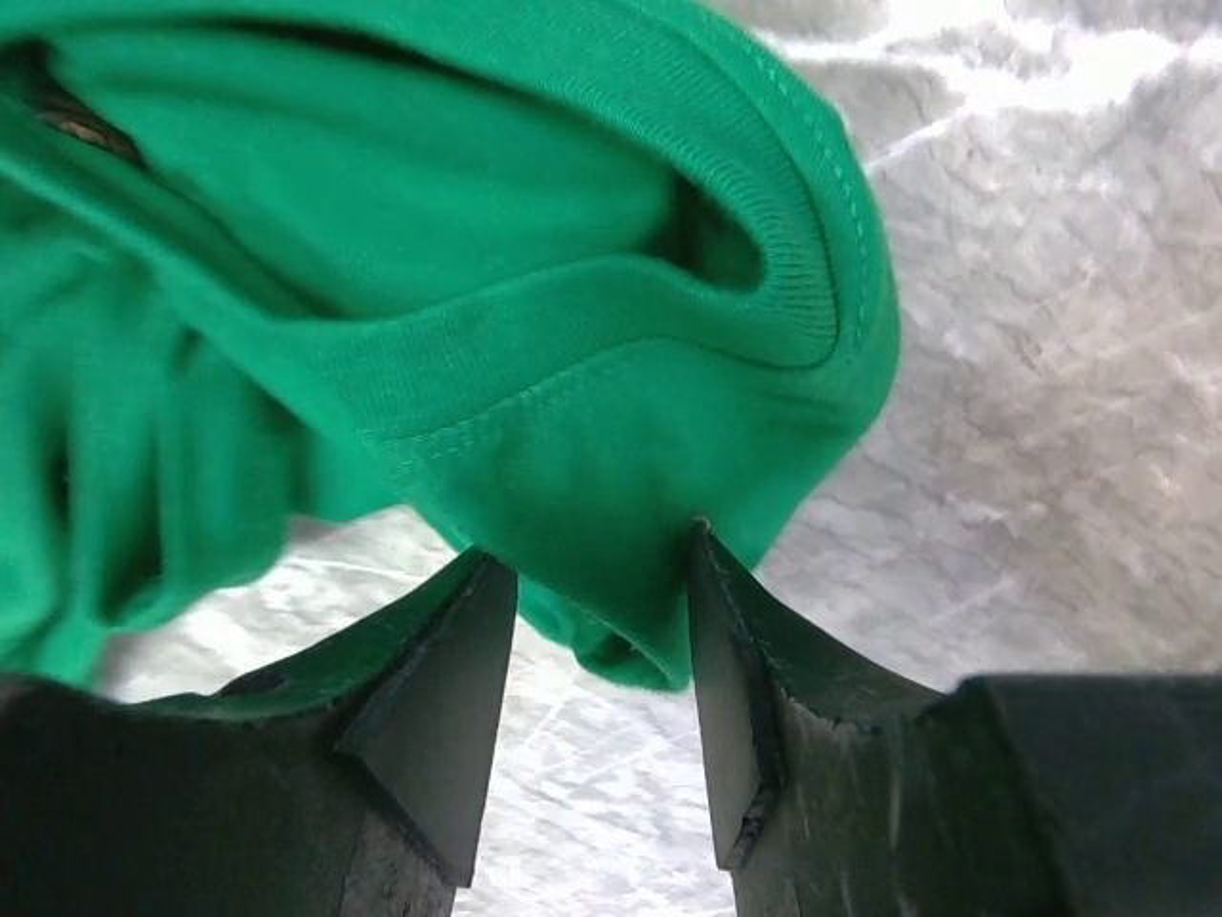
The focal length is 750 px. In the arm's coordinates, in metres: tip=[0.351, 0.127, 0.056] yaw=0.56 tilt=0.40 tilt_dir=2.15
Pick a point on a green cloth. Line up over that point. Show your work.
Green cloth: at (524, 272)
Where the gripper would land: (599, 547)
Error right in the image ~ -0.012 m
Error up in the image ~ 0.054 m
Image right, in the arm's axes = (cos(yaw), sin(yaw)) = (cos(0.56), sin(0.56)) = (0.847, 0.531)
Image up, in the arm's axes = (-sin(yaw), cos(yaw)) = (-0.531, 0.847)
Move = error right * image right + error up * image up = -0.012 * (0.847, 0.531) + 0.054 * (-0.531, 0.847) = (-0.039, 0.039) m
Goal = tip + move = (0.351, 0.127) + (-0.039, 0.039) = (0.312, 0.166) m
Length of the move = sqrt((-0.039)**2 + 0.039**2) = 0.055 m
Lined up to begin with (within 0.02 m)? 0.055 >= 0.02, so no
